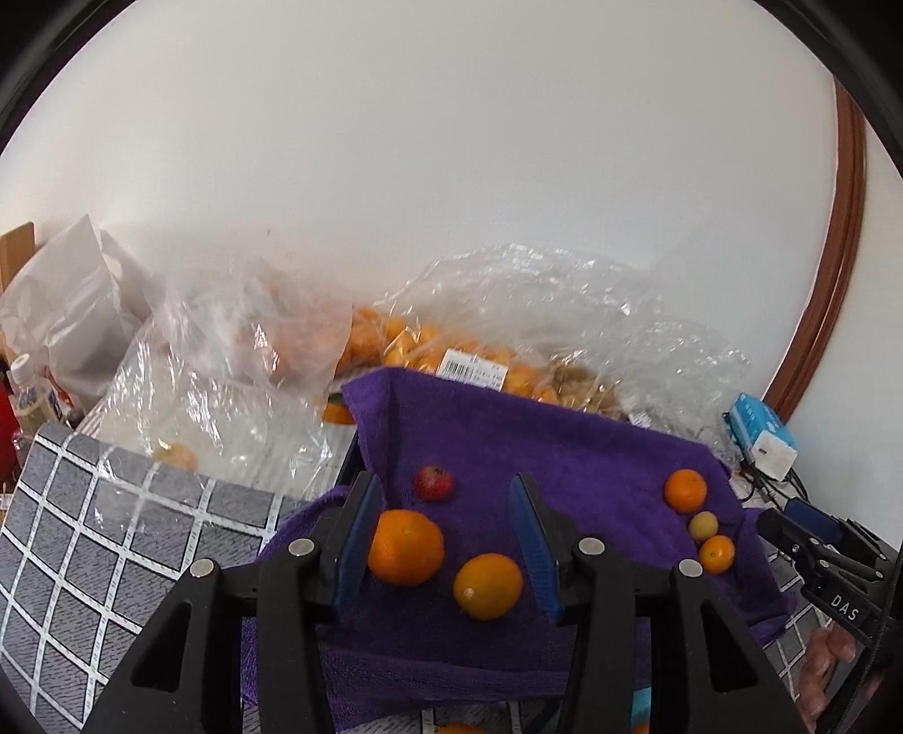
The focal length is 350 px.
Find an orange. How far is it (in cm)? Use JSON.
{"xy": [406, 547], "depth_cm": 14.7}
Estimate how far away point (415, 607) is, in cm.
14.5
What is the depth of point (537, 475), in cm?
24.6
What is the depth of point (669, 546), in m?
0.205
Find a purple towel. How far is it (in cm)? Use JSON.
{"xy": [562, 451], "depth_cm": 26.9}
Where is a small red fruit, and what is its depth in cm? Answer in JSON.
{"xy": [433, 484], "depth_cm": 19.7}
